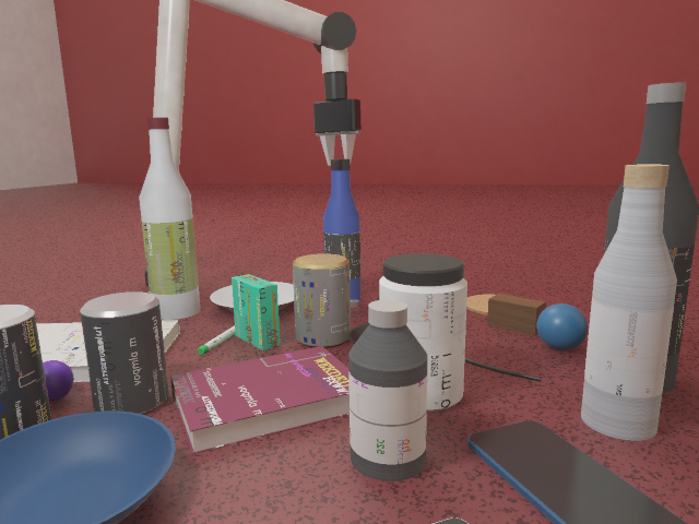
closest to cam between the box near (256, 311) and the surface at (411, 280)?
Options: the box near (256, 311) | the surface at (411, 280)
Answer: the surface at (411, 280)
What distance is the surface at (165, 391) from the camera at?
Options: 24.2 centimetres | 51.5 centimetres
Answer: 51.5 centimetres
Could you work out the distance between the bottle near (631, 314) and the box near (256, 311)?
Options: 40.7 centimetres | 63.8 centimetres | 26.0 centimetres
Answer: 40.7 centimetres
